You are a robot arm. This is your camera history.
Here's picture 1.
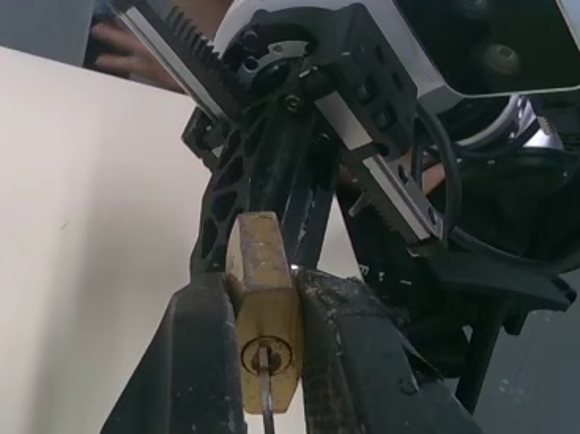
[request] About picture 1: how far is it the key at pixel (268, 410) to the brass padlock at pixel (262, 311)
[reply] 1.7 centimetres
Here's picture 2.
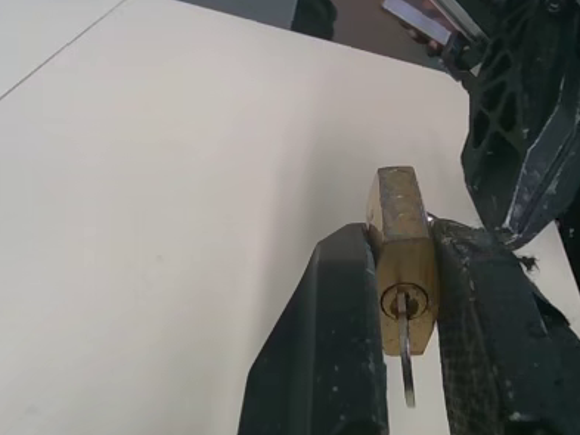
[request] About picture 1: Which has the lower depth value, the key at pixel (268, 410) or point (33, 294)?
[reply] the key at pixel (268, 410)
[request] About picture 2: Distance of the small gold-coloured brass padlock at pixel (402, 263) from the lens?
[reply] 9.4 centimetres
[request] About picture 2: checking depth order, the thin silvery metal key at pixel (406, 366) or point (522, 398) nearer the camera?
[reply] point (522, 398)
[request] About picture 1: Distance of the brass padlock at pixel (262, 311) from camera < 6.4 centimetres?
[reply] no
